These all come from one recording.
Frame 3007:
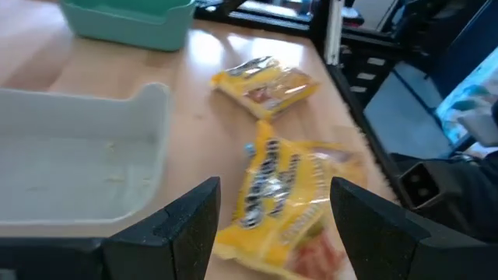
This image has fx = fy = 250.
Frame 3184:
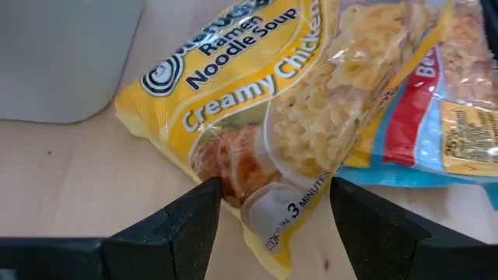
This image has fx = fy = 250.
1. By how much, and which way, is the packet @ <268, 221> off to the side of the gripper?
0.003 meters left.
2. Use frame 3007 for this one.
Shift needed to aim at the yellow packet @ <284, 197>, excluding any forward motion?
0.016 meters right / 0.054 meters down.
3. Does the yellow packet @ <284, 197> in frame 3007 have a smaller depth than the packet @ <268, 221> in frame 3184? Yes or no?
No.
